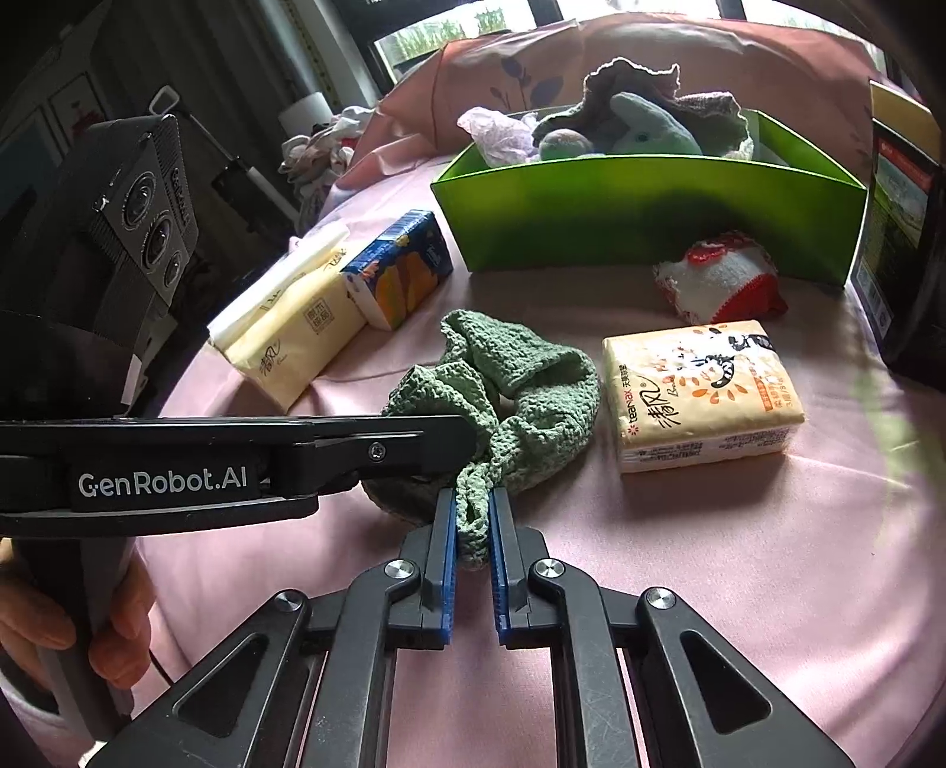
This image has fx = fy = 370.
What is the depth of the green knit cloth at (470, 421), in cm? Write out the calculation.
Actual size ≈ 6.2 cm
Opposite edges: (405, 375), (548, 477)
Apparent size = √((548 - 405)² + (477 - 375)²) = 176 px
Depth = focal length · actual size / apparent size = 370 · 6.2 / 176 = 13.0 cm
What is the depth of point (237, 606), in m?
0.133
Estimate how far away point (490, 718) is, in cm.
8.4
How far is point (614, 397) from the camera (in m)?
0.121
